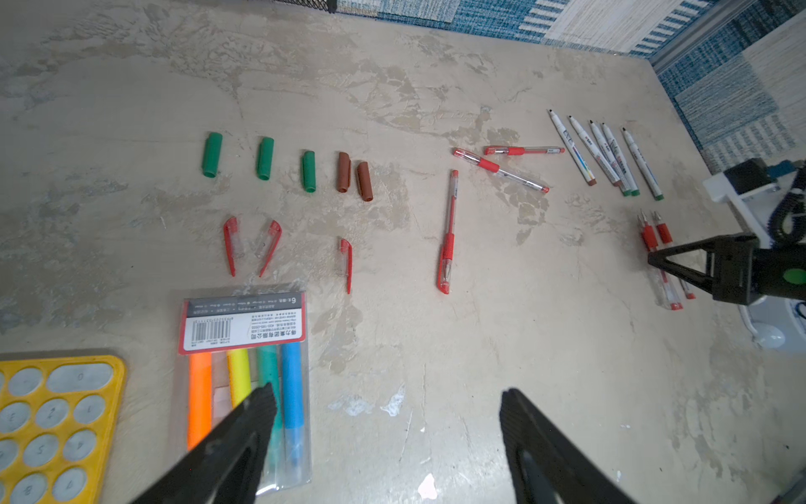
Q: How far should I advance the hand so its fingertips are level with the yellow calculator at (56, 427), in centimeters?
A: 5.0
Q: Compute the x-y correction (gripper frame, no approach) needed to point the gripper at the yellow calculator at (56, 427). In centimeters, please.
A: left: 21.5, then down: 9.3
